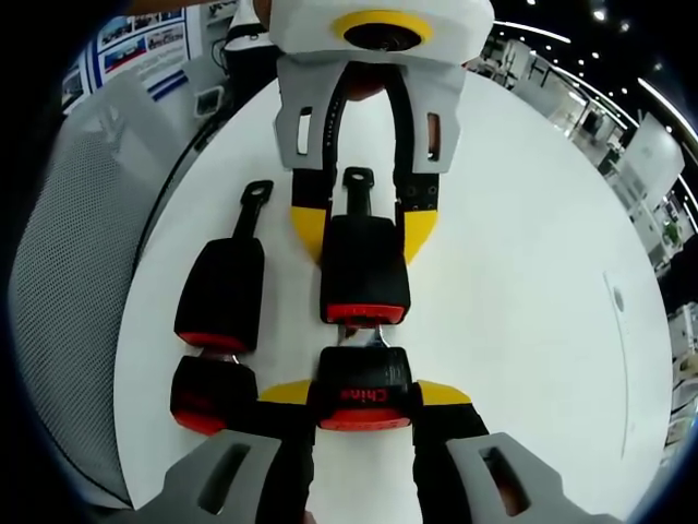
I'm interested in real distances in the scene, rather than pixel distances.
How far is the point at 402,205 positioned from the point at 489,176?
0.687 ft

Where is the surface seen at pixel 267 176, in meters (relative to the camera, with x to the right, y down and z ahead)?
(-0.092, -0.099, 0.216)

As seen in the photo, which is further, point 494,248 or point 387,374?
point 494,248

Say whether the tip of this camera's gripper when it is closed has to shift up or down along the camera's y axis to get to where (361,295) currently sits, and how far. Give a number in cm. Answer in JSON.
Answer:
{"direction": "up", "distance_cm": 4.9}

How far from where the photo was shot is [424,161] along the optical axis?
0.378 ft

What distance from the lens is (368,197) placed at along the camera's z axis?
196 millimetres

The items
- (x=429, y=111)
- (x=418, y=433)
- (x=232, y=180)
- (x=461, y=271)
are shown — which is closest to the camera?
(x=418, y=433)

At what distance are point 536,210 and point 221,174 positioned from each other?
1.302 ft

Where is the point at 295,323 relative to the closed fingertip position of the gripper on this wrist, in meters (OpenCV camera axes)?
(-0.044, -0.027, 0.021)

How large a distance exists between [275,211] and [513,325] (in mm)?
226

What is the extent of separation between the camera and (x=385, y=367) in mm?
113

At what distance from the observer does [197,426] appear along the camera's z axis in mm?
83

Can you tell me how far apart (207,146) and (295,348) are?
30.9 cm

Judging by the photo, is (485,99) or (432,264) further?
(485,99)

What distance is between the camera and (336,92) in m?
0.095

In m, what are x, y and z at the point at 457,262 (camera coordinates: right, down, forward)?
(0.084, -0.007, 0.180)

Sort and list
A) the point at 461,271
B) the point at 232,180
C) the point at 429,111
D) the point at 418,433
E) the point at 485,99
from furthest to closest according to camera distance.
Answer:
1. the point at 485,99
2. the point at 232,180
3. the point at 461,271
4. the point at 429,111
5. the point at 418,433

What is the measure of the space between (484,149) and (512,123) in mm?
314

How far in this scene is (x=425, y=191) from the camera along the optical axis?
0.419 ft

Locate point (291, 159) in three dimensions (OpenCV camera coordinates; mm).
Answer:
(-35, -61, 114)

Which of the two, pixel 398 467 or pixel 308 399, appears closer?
pixel 308 399

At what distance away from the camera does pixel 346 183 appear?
0.208 m

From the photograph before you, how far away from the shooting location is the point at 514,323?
156mm

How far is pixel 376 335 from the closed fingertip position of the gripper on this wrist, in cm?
2.7

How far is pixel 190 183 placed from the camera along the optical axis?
0.208 m

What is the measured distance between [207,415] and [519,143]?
0.615 metres

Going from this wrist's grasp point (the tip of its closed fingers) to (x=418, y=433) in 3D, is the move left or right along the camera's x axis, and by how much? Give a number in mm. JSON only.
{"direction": "right", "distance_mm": 20}
